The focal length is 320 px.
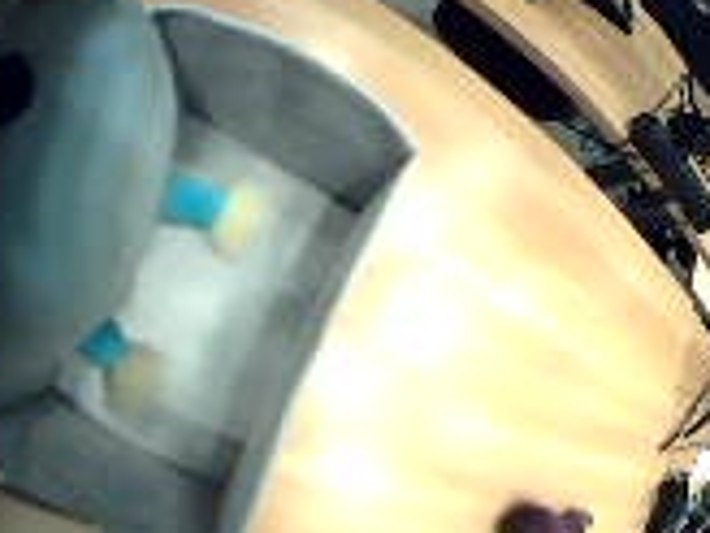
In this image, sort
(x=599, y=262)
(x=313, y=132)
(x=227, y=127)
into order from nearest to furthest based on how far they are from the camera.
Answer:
(x=313, y=132) → (x=227, y=127) → (x=599, y=262)

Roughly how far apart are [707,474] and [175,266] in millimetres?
1559

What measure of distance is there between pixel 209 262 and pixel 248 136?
0.408 feet

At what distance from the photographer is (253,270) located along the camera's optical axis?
1.063ft

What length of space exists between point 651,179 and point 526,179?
0.903ft

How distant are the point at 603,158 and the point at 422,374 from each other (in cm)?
154.1

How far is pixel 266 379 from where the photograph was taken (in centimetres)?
31.2

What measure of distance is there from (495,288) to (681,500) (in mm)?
886

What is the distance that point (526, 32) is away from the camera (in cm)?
35.1

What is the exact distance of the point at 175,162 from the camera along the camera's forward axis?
31.4cm

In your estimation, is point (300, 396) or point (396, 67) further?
point (396, 67)

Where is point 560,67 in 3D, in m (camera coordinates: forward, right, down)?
(0.359, 0.279, -0.300)

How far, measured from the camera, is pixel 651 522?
0.45 metres

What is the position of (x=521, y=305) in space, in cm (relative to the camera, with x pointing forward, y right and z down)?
(38.1, 21.4, 5.2)

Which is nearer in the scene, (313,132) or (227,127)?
(313,132)

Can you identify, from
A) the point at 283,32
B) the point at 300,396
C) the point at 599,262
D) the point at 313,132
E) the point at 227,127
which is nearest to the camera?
the point at 300,396

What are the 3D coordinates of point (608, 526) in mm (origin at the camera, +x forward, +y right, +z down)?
(380, 448, 522)

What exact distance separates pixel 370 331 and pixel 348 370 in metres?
0.05

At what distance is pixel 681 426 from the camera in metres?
0.49

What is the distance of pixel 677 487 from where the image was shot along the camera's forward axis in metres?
0.44

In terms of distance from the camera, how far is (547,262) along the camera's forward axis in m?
0.40

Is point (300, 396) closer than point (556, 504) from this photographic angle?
Yes

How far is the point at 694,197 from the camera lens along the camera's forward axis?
1.171 ft
